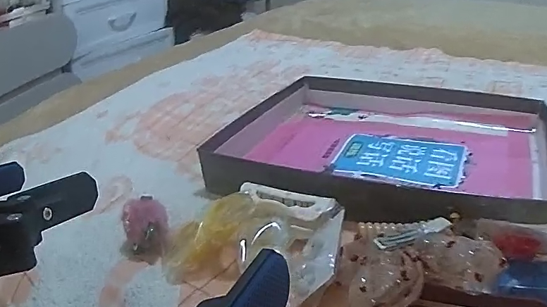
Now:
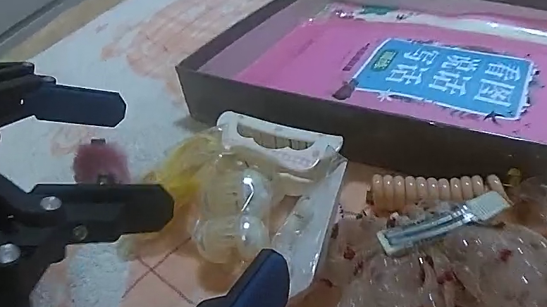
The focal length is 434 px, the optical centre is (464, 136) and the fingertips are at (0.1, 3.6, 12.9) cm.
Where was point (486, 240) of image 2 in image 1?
[438, 238]
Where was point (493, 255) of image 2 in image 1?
[443, 245]
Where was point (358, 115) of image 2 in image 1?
[343, 183]
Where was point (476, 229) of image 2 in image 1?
[432, 235]
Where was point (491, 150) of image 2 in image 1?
[438, 205]
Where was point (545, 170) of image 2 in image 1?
[476, 213]
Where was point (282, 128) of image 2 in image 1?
[290, 193]
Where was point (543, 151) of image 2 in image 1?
[474, 199]
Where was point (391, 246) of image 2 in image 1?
[383, 245]
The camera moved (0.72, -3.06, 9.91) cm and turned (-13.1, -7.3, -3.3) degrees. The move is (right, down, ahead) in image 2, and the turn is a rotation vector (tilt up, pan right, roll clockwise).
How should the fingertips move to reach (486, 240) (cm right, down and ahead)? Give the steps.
Same point in image 1: (438, 238)
Lens distortion: small
Without the rotation = (438, 238) rotated by (13.1, 7.3, 3.3) degrees = (491, 137)
Parallax in y = 137 − 240 = -103 px
Pixels from centre = 137 − 136 = 1 px
Depth = (focal length × move down − pixels from centre × move ahead) / parallax = (434 × (-3.06) − 1 × 9.91) / (-103) = (-1328.04 − 9.91) / (-103) = -1337.95 / (-103) = 13.0 cm
Right of the camera = (x − centre x) × depth / focal length = (486 − 464) × 13.0 / 434 = 0.7 cm
Down from the camera = (y − centre y) × depth / focal length = (240 − 136) × 13.0 / 434 = 3.1 cm
From the fingertips = (right, down, depth) − fingertips = (0.7, 3.1, 13.0) − (0.1, 3.6, 12.9) = (0.6, -0.5, 0.1) cm
Is that point where the fingertips would close? yes
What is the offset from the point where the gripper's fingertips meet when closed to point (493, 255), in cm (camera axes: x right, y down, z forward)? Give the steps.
Same point in image 1: (443, 245)
Lens distortion: small
Without the rotation = (443, 245) rotated by (13.1, 7.3, 3.3) degrees = (495, 144)
Parallax in y = 144 − 255 = -111 px
Pixels from centre = 144 − 136 = 8 px
Depth = (focal length × move down − pixels from centre × move ahead) / parallax = (434 × (-3.06) − 8 × 9.91) / (-111) = (-1328.04 − 79.28) / (-111) = -1407.32 / (-111) = 12.7 cm
Right of the camera = (x − centre x) × depth / focal length = (493 − 464) × 12.7 / 434 = 0.8 cm
Down from the camera = (y − centre y) × depth / focal length = (255 − 136) × 12.7 / 434 = 3.5 cm
From the fingertips = (right, down, depth) − fingertips = (0.8, 3.5, 12.7) − (0.1, 3.6, 12.9) = (0.7, -0.1, -0.2) cm
Is that point where the fingertips would close? yes
